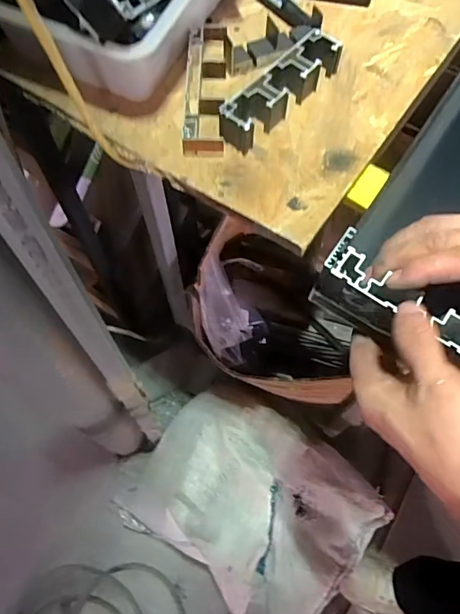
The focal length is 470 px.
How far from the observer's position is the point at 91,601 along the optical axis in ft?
3.49

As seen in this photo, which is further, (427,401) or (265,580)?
(265,580)

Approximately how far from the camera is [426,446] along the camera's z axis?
26.9 centimetres

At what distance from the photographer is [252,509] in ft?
3.00

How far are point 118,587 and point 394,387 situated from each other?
1058mm

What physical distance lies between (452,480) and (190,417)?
805 millimetres

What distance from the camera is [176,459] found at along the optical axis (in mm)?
1002

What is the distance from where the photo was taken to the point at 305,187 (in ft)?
1.31

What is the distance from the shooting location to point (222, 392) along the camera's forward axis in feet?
3.48

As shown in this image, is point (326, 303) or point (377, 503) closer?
point (326, 303)

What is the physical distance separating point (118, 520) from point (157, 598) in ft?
0.65

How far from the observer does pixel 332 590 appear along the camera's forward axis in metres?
0.88

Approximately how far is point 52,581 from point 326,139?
1.13 meters

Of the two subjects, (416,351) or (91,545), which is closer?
(416,351)

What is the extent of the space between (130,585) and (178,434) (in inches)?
15.81

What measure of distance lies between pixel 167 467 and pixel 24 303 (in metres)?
0.69

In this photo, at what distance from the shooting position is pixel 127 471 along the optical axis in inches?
45.49

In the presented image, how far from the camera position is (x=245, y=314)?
0.92m

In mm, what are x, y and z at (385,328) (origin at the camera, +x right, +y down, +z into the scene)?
(111, 15, 335)

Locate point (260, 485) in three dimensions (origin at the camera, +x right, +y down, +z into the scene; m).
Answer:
(0.062, 0.359, 0.936)

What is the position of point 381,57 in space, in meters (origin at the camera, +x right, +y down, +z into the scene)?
(0.149, -0.245, 0.466)

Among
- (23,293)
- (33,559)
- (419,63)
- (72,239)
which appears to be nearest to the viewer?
(23,293)

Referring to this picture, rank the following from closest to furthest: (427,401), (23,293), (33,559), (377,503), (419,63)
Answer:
(427,401), (23,293), (419,63), (377,503), (33,559)
